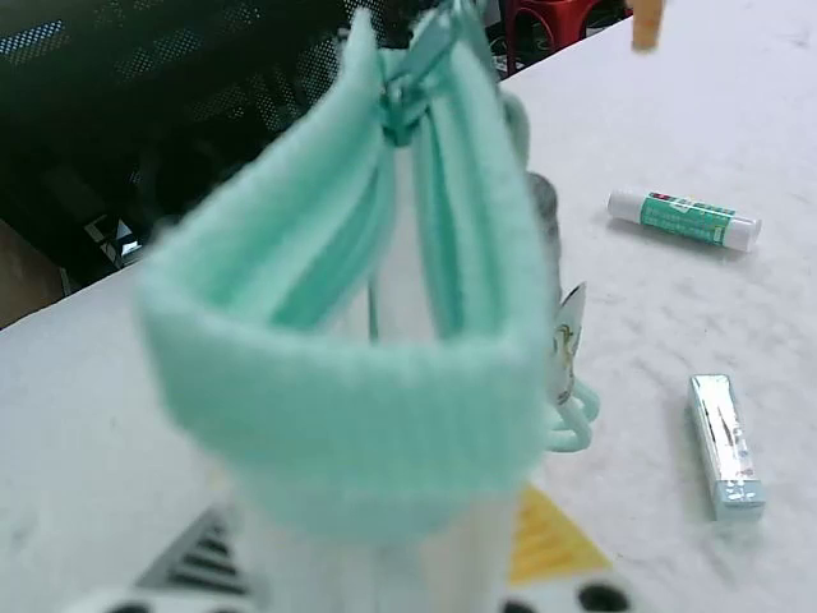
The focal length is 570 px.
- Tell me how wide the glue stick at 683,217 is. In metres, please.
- 0.019 m
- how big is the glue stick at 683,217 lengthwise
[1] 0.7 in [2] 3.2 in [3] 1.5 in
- [2] 3.2 in
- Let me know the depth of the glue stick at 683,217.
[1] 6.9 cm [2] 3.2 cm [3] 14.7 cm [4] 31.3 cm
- [4] 31.3 cm
